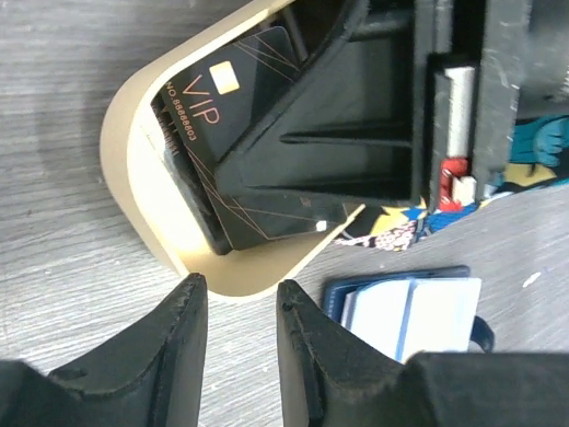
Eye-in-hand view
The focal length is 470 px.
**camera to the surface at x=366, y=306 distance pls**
~0.296m

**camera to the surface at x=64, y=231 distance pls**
~0.185m

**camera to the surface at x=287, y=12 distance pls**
~0.210m

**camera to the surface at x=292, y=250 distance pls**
~0.212m

